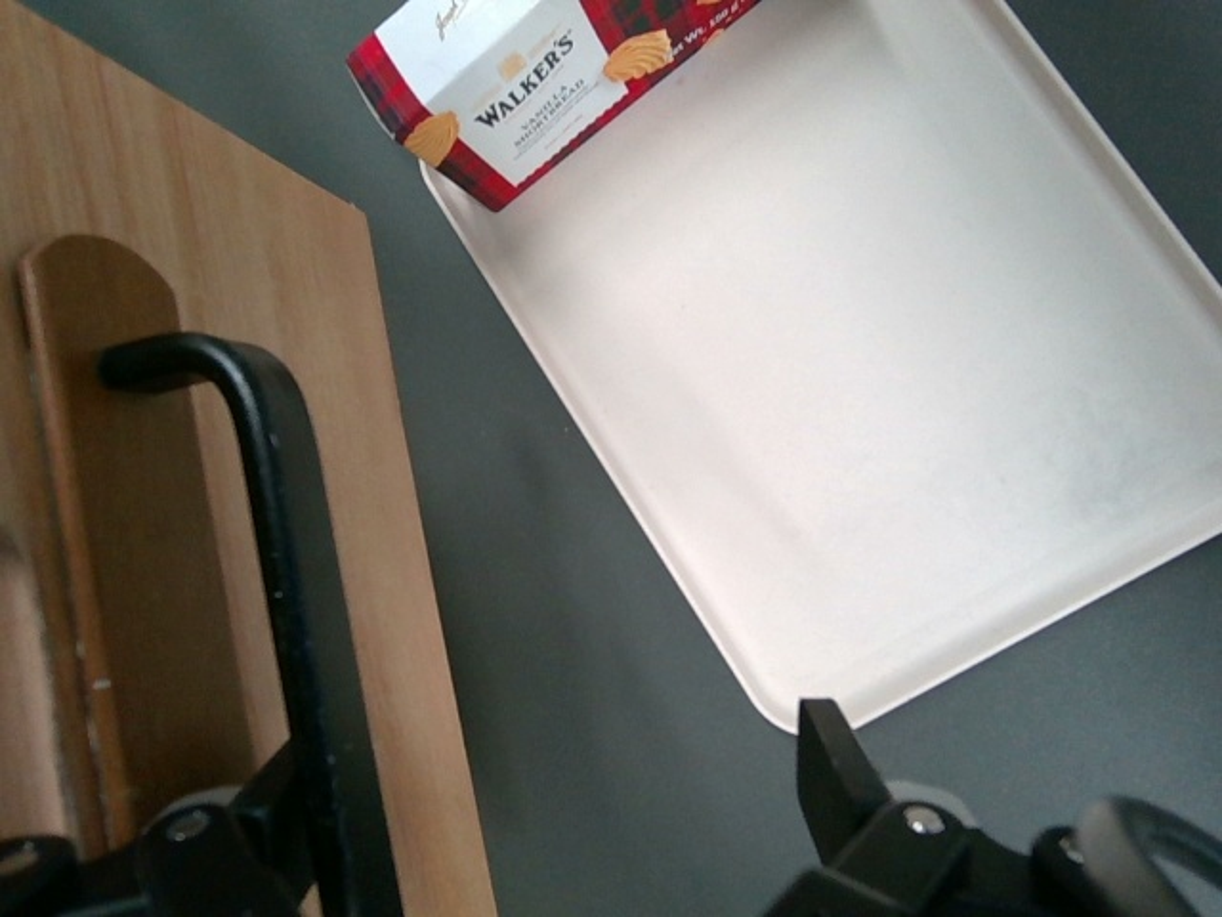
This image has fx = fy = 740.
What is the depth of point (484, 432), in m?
0.403
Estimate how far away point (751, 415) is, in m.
0.368
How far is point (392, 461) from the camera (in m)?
0.238
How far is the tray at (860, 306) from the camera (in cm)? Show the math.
Physical span ≈ 32.2 cm
Edge pixels: (705, 49), (1061, 615)
Span in the image = √((1061 − 705)² + (615 − 49)²) = 669 px
Depth = focal length × physical span ÷ span in the image = 740 × 32.2 ÷ 669 = 35.6 cm
